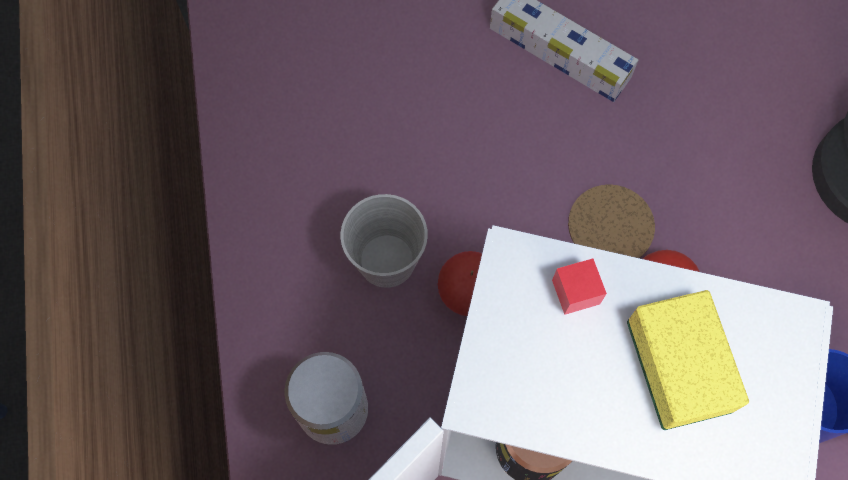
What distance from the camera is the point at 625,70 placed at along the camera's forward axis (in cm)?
110.9

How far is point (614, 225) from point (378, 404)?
329 mm

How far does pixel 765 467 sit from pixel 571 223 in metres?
0.436

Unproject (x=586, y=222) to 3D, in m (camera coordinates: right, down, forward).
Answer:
(0.182, -0.020, 1.088)

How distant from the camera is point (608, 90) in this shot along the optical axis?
112.8 centimetres

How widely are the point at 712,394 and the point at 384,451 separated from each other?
42.3 centimetres

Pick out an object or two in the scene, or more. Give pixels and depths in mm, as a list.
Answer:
- sponge [686, 360]: 687 mm
- box [564, 45]: 1120 mm

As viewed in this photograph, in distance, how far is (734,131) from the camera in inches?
44.53

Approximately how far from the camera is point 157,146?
125.7cm

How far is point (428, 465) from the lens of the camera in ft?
2.691

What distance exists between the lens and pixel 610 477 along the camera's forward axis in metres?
0.992

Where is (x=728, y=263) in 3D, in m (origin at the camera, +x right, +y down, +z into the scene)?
(0.338, 0.026, 1.076)

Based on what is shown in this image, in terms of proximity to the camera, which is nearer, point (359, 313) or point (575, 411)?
point (575, 411)

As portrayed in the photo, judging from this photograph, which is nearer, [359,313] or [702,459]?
[702,459]

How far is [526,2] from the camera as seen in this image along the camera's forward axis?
1140mm

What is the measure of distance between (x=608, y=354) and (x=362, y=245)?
40.6 centimetres

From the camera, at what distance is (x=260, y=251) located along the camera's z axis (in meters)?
1.081
